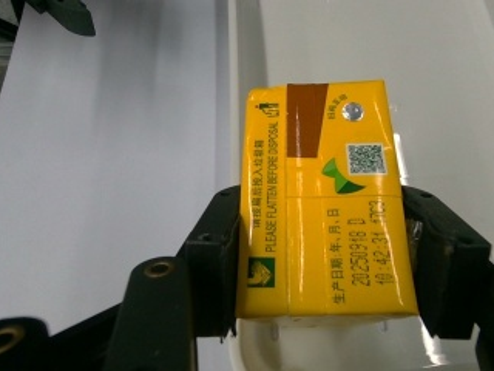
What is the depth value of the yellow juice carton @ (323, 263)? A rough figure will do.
~7 centimetres
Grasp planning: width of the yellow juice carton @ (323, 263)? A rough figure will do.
~4 centimetres
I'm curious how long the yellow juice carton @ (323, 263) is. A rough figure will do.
~6 centimetres
